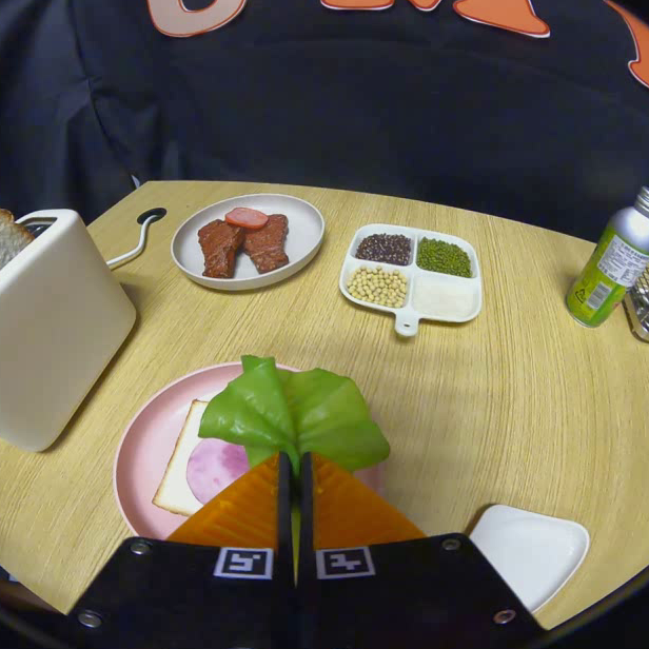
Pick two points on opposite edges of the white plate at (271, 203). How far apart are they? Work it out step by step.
Real size ~ 20.5 cm
Opposite edges: (171, 253), (324, 231)
Size in pixels = sqrt((324 - 171)**2 + (253 - 231)**2) = 155 px
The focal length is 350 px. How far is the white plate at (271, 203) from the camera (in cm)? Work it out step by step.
Distance = focal length * real size / size in pixels = 350 * 20.5 / 155 = 46.3 cm
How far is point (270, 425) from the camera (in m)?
0.147
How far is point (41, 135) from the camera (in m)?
0.579
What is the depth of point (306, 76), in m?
0.477
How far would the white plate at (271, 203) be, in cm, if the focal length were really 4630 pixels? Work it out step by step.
Distance = focal length * real size / size in pixels = 4630 * 20.5 / 155 = 612.4 cm
